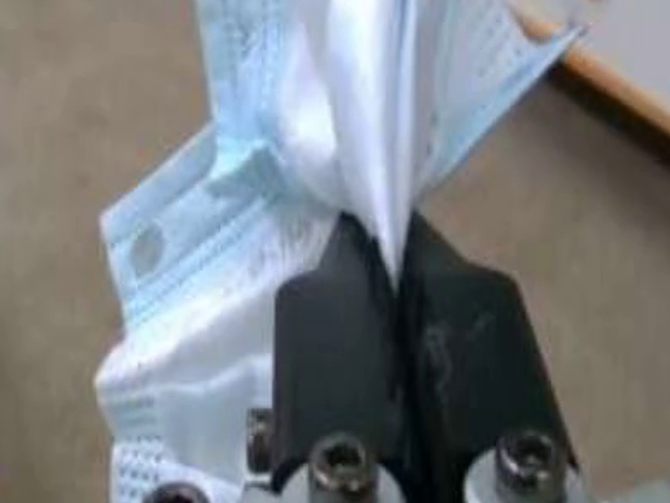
Q: Tell me how far it is between the crumpled white-and-blue face mask @ <340, 18> and the spot at pixel <343, 102>.
A: Around 10 mm
Q: I want to know how far the crumpled white-and-blue face mask @ <340, 18> is from the camera.
A: Around 127 mm
Q: Camera distance of the spot at pixel <343, 102>?
A: Around 126 mm
Q: I'd like to know which is nearer the camera: the spot at pixel <593, 14> or the spot at pixel <285, 252>.
A: The spot at pixel <285, 252>
Q: Is the gap between the camera and the spot at pixel <288, 180> smaller than 75 mm?
A: No
Q: How far does the spot at pixel <90, 124> lie from the point of view of this shot?
A: Around 1322 mm
